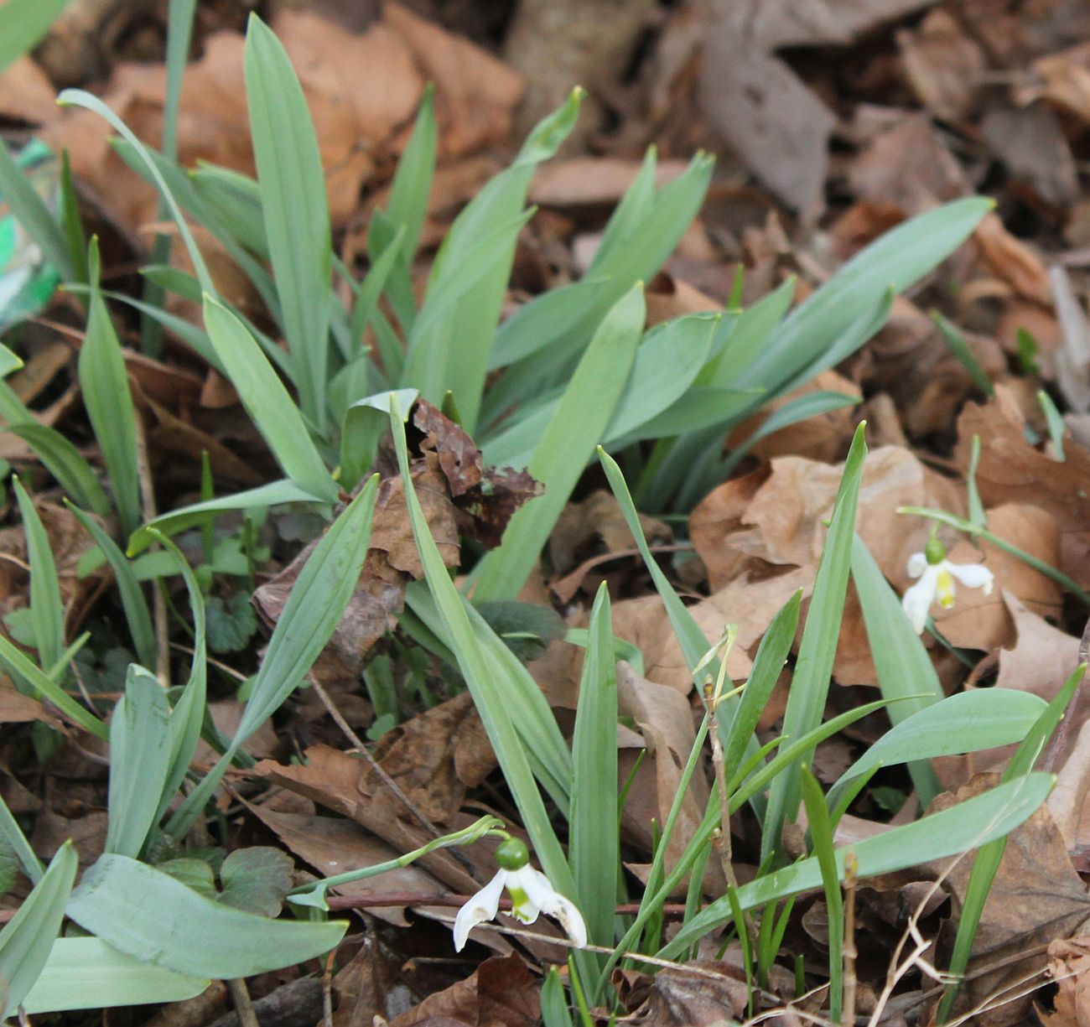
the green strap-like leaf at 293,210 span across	2 cm
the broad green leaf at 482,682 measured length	13 cm
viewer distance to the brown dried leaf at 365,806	43 cm
